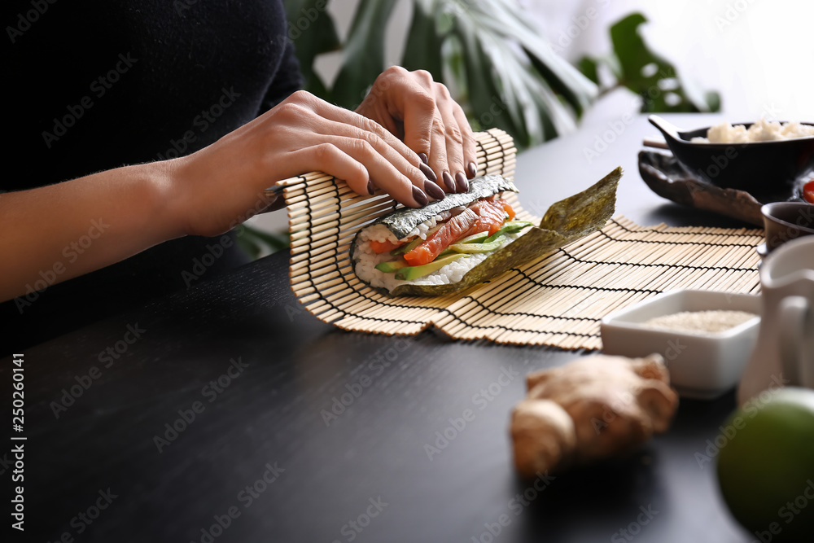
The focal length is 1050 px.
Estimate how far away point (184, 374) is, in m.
0.55
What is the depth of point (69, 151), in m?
0.75
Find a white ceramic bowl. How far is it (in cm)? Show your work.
Pixel: (687, 348)
Opposite edges: (601, 326), (752, 349)
Apparent span = sqrt((752 - 601)^2 + (349 - 326)^2) = 153 px
Actual span ≈ 6.9 cm
Distance from the camera = focal length * actual span / apparent span = 1050 * 6.9 / 153 = 47.4 cm
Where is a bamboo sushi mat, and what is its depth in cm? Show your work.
Pixel: (518, 292)
Opposite edges: (293, 263), (759, 279)
Apparent span = sqrt((759 - 293)^2 + (279 - 263)^2) = 466 px
Actual span ≈ 27.6 cm
Distance from the camera = focal length * actual span / apparent span = 1050 * 27.6 / 466 = 62.2 cm
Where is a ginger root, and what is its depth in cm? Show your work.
Pixel: (591, 411)
Opposite edges: (513, 440), (669, 380)
Apparent span = sqrt((669 - 513)^2 + (440 - 380)^2) = 167 px
Actual span ≈ 6.9 cm
Distance from the camera = focal length * actual span / apparent span = 1050 * 6.9 / 167 = 43.4 cm
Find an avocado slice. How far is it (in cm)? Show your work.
Pixel: (426, 268)
Opposite edges: (396, 278), (466, 255)
Apparent span = sqrt((466 - 396)^2 + (278 - 255)^2) = 74 px
Actual span ≈ 4.5 cm
Distance from the camera = focal length * actual span / apparent span = 1050 * 4.5 / 74 = 63.9 cm
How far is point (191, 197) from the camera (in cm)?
63.7
